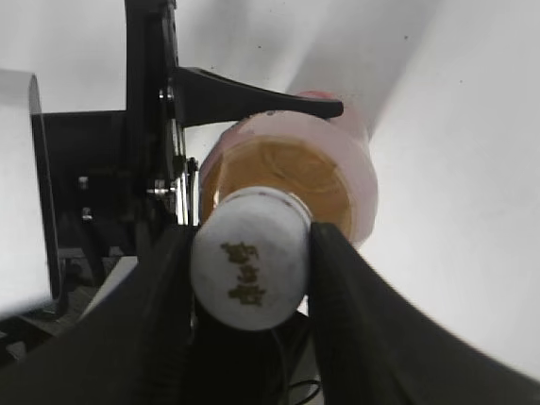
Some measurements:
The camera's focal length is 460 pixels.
Q: whats the distance to the white cap at (249, 259) from the gripper fingers
A: 17 mm
